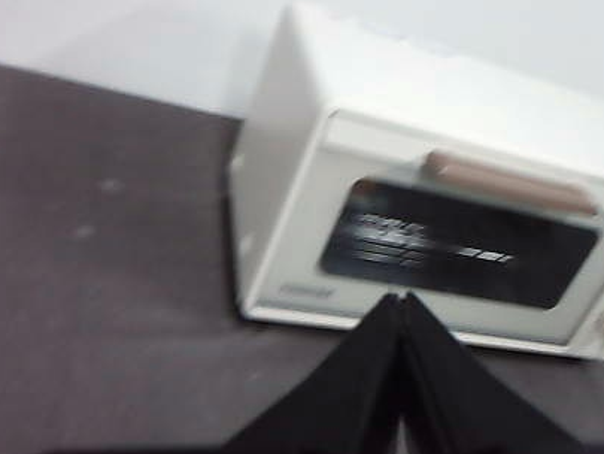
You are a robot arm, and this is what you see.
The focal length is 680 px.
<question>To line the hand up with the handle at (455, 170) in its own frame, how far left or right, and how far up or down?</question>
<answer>right: 3.6 cm and down: 7.8 cm</answer>
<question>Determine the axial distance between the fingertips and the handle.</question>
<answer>about 30.9 cm</answer>
